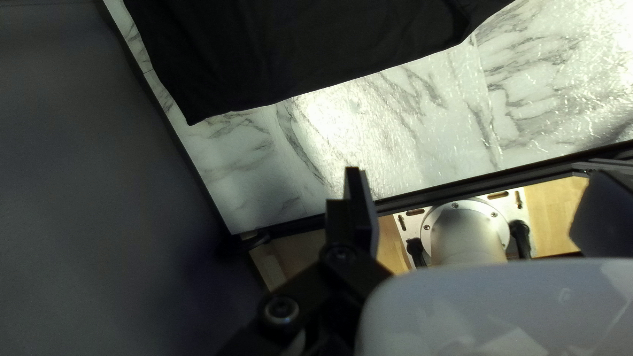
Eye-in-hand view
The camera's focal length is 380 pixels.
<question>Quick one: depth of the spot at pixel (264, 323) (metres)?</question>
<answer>0.088 m</answer>
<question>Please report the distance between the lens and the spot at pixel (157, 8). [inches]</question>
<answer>21.0 in</answer>
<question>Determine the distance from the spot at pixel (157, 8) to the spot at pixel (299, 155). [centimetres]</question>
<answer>28.9 cm</answer>
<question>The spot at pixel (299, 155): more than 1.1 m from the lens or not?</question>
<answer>no</answer>
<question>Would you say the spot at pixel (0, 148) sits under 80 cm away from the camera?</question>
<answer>yes</answer>
